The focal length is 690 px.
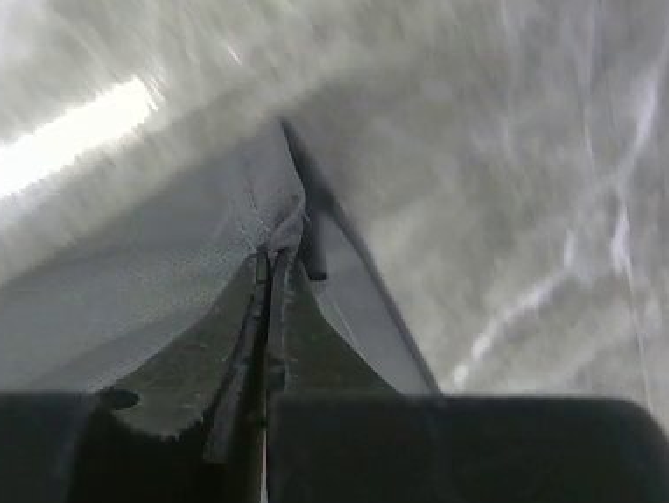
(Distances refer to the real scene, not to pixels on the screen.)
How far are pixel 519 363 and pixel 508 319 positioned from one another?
0.016m

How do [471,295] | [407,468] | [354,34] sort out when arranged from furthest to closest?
[471,295]
[354,34]
[407,468]

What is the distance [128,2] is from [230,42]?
0.105 ft

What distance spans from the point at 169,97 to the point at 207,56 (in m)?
0.017

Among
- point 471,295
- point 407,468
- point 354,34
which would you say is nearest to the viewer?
point 407,468

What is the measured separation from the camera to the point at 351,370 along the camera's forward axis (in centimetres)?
8.7

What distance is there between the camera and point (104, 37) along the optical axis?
0.197 metres

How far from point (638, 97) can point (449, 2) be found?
0.064 metres

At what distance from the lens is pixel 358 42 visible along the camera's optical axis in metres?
0.200

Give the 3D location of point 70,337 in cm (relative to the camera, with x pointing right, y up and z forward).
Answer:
(-8.8, -2.9, 22.9)

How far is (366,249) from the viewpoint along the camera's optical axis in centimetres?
22.1

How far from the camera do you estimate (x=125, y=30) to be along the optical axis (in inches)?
7.75

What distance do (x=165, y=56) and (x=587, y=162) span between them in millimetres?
132

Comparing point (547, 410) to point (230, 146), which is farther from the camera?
point (230, 146)

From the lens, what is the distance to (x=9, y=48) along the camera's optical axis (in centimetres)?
19.7

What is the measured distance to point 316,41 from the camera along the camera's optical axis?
0.654 ft

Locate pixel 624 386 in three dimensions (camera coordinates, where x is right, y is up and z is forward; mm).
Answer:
(96, -44, 237)

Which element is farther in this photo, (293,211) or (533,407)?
(293,211)

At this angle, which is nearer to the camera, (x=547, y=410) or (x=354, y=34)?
(x=547, y=410)

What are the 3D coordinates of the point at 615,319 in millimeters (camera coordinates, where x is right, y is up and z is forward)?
(90, -22, 230)

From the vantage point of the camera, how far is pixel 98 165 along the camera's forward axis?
209 mm

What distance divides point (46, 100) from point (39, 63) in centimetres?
1.1

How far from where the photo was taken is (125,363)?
0.233 metres
